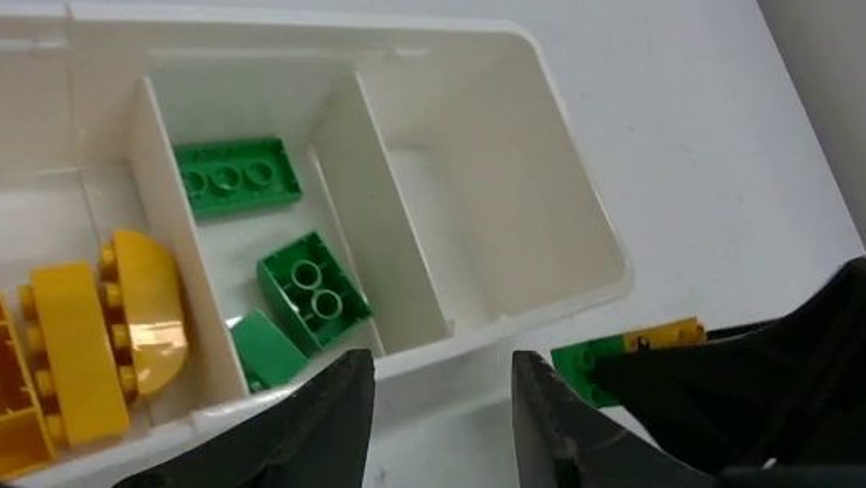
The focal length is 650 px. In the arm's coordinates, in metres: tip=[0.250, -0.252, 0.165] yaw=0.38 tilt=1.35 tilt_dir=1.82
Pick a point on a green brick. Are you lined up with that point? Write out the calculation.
Green brick: pixel (316, 305)
Going straight down, the gripper lands at: (274, 467)
Offset right in the image ≈ 0.005 m
Offset up in the image ≈ 0.069 m
Image right, in the arm's axes = (cos(yaw), sin(yaw)) = (cos(0.38), sin(0.38)) = (0.929, 0.371)
Image up, in the arm's axes = (-sin(yaw), cos(yaw)) = (-0.371, 0.929)
Move = offset right × image right + offset up × image up = 0.005 × (0.929, 0.371) + 0.069 × (-0.371, 0.929) = (-0.021, 0.066) m
New position = tip + move = (0.250, -0.252) + (-0.021, 0.066) = (0.229, -0.186) m
Length of the move = √((-0.021)² + 0.066²) = 0.069 m
Lined up (within 0.02 m)? 0.069 ≥ 0.02, so no
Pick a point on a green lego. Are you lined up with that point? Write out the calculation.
Green lego: pixel (247, 176)
Going straight down, the gripper lands at: (274, 467)
Offset right in the image ≈ -0.033 m
Offset up in the image ≈ 0.124 m
Image right, in the arm's axes = (cos(yaw), sin(yaw)) = (cos(0.38), sin(0.38)) = (0.929, 0.371)
Image up, in the arm's axes = (-sin(yaw), cos(yaw)) = (-0.371, 0.929)
Move = offset right × image right + offset up × image up = -0.033 × (0.929, 0.371) + 0.124 × (-0.371, 0.929) = (-0.077, 0.103) m
New position = tip + move = (0.250, -0.252) + (-0.077, 0.103) = (0.173, -0.149) m
Length of the move = √((-0.077)² + 0.103²) = 0.129 m
Lined up (within 0.02 m)? 0.129 ≥ 0.02, so no
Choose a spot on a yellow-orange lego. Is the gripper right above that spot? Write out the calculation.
Yellow-orange lego: pixel (81, 387)
Going straight down, the gripper lands at: (274, 467)
Offset right in the image ≈ -0.077 m
Offset up in the image ≈ 0.015 m
Image right, in the arm's axes = (cos(yaw), sin(yaw)) = (cos(0.38), sin(0.38)) = (0.929, 0.371)
Image up, in the arm's axes = (-sin(yaw), cos(yaw)) = (-0.371, 0.929)
Move = offset right × image right + offset up × image up = -0.077 × (0.929, 0.371) + 0.015 × (-0.371, 0.929) = (-0.077, -0.015) m
New position = tip + move = (0.250, -0.252) + (-0.077, -0.015) = (0.173, -0.267) m
Length of the move = √((-0.077)² + (-0.015)²) = 0.078 m
Lined up (within 0.02 m)? 0.078 ≥ 0.02, so no
